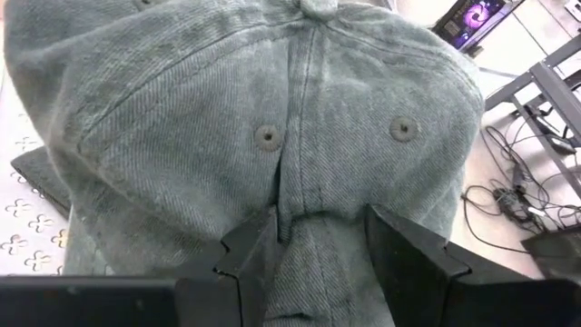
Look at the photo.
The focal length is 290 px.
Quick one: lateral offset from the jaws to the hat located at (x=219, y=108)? 3.4 centimeters to the left
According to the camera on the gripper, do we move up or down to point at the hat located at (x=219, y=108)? up
